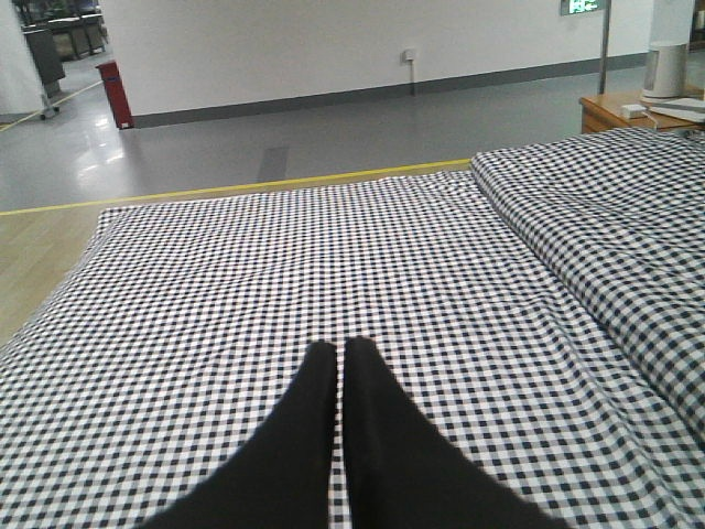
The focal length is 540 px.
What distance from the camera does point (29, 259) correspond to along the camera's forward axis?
269.3cm

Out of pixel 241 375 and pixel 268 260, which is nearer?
pixel 241 375

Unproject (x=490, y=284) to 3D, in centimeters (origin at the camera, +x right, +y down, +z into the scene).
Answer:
(27.0, 7.9, 97.1)

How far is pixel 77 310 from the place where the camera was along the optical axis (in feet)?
3.613

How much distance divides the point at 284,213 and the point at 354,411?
131.3cm

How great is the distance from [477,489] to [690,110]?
1.971 m

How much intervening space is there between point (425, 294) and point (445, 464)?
2.977 feet

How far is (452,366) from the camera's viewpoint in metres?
0.794

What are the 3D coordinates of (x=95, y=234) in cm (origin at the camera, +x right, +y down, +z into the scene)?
(-65.3, -1.7, 146.5)

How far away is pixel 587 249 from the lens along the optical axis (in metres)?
0.904

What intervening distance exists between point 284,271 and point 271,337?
222 millimetres

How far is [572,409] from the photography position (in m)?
0.688

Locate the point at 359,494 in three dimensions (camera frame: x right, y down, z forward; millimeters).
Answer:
(3, 38, 83)

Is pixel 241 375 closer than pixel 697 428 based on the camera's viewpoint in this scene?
No

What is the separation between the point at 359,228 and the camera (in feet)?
4.119

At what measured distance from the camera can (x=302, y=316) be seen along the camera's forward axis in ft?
3.165

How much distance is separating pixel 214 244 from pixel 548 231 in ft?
2.426

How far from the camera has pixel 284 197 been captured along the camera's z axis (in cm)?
149.6

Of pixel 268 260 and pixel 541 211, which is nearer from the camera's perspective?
pixel 541 211

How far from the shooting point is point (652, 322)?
2.346ft

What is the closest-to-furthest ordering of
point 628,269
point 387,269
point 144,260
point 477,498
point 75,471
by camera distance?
point 477,498 → point 75,471 → point 628,269 → point 387,269 → point 144,260

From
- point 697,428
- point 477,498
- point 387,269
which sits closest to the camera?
point 477,498

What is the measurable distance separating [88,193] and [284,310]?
3.000 m
